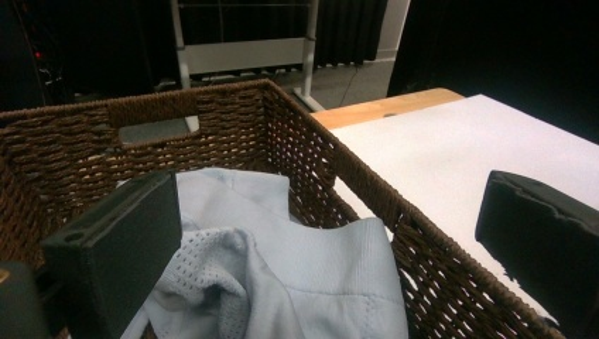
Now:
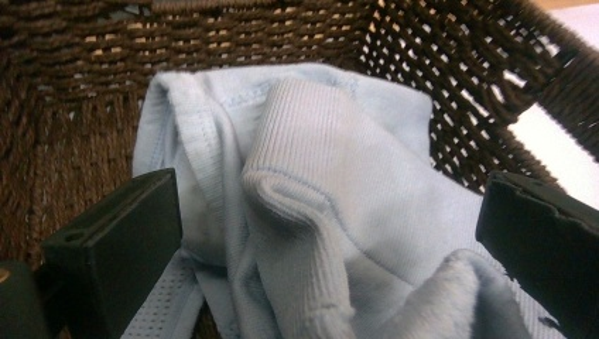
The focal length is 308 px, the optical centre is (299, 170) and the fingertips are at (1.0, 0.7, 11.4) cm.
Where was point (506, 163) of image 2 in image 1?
[337, 209]
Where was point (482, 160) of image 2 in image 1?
[329, 211]
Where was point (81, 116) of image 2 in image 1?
[71, 219]
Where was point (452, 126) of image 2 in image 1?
[314, 193]
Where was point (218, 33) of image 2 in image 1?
[165, 156]
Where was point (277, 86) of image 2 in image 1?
[181, 180]
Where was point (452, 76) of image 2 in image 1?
[306, 164]
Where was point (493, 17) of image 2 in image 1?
[310, 132]
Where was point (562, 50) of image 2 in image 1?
[333, 145]
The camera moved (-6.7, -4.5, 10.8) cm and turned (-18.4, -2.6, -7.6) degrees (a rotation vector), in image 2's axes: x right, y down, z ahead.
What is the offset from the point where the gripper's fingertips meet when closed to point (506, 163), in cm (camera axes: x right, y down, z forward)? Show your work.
In image 1: (337, 209)
Lens distortion: small
Without the rotation = (337, 209) rotated by (18.4, 2.6, 7.6) degrees = (353, 115)
Disparity in x = 353 − 506 = -153 px
Pixels from centre = 353 − 299 = 54 px
Depth = (focal length × move right − pixels from centre × move ahead) ÷ disparity = (308 × (-6.7) − 54 × 10.8) ÷ (-153) = (-2063.6 − 583.2) ÷ (-153) = -2646.8 ÷ (-153) = 17.3 cm
Right of the camera = (x − centre x) × depth ÷ focal length = (506 − 299) × 17.3 ÷ 308 = 11.6 cm
Down from the camera = (y − centre y) × depth ÷ focal length = (163 − 170) × 17.3 ÷ 308 = -0.4 cm
From the fingertips = (right, down, depth) − fingertips = (11.6, -0.4, 17.3) − (1.0, 0.7, 11.4) = (10.6, -1.1, 5.9) cm
If I closed now, would that point be between the fingertips? no
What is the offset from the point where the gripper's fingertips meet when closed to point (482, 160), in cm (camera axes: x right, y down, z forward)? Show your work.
In image 1: (329, 211)
Lens distortion: small
Without the rotation = (329, 211) rotated by (18.4, 2.6, 7.6) degrees = (344, 116)
Disparity in x = 344 − 482 = -138 px
Pixels from centre = 344 − 299 = 45 px
Depth = (focal length × move right − pixels from centre × move ahead) ÷ disparity = (308 × (-6.7) − 45 × 10.8) ÷ (-138) = (-2063.6 − 486) ÷ (-138) = -2549.6 ÷ (-138) = 18.5 cm
Right of the camera = (x − centre x) × depth ÷ focal length = (482 − 299) × 18.5 ÷ 308 = 11.0 cm
Down from the camera = (y − centre y) × depth ÷ focal length = (160 − 170) × 18.5 ÷ 308 = -0.6 cm
From the fingertips = (right, down, depth) − fingertips = (11.0, -0.6, 18.5) − (1.0, 0.7, 11.4) = (10.0, -1.3, 7.1) cm
If I closed now, would that point be between the fingertips? no
